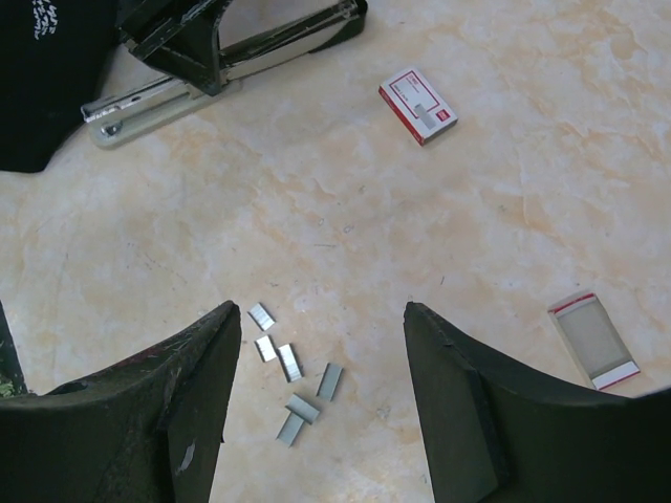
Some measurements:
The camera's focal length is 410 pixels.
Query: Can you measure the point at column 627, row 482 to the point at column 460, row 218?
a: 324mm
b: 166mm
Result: a
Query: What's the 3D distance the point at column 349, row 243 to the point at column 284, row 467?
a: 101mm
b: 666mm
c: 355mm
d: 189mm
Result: d
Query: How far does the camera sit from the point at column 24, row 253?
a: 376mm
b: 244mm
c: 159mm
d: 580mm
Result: a
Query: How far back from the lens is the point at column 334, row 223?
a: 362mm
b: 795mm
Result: a
